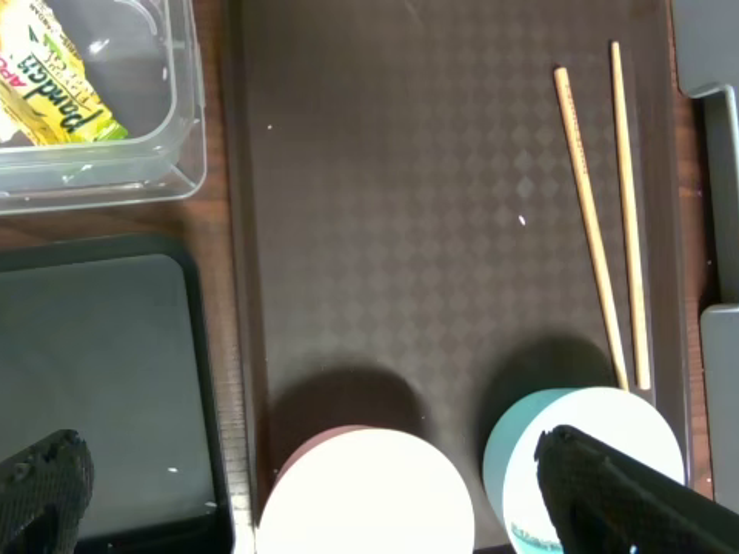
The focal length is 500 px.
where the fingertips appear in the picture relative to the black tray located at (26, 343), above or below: below
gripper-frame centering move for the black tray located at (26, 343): 0.157 m left and 0.082 m down
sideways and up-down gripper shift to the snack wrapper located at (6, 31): 0.148 m left and 0.074 m up
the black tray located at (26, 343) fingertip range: 0.239 m
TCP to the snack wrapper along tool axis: 0.198 m
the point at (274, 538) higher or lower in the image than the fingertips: lower
